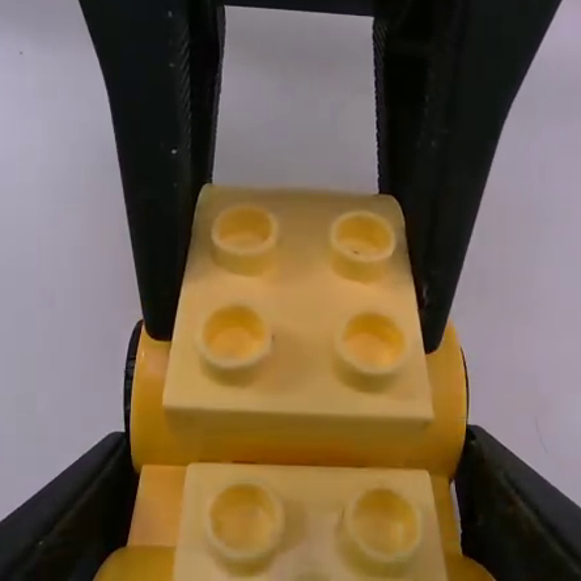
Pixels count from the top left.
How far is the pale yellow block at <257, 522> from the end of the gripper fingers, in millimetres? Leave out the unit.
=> 37
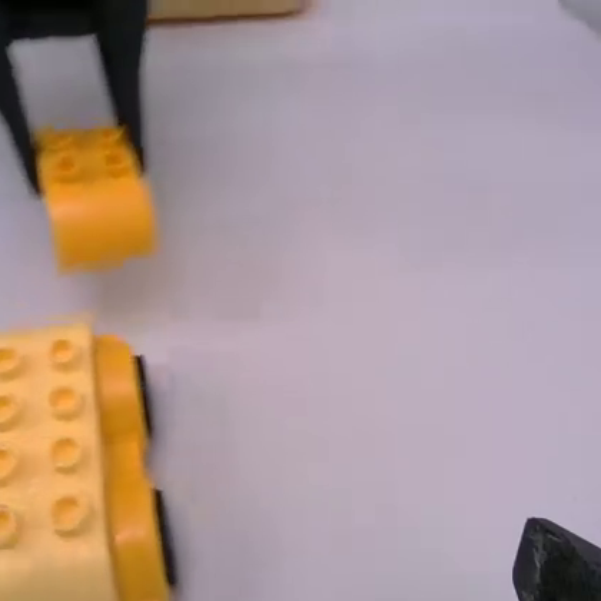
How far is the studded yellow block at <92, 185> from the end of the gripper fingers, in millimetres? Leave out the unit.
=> 132
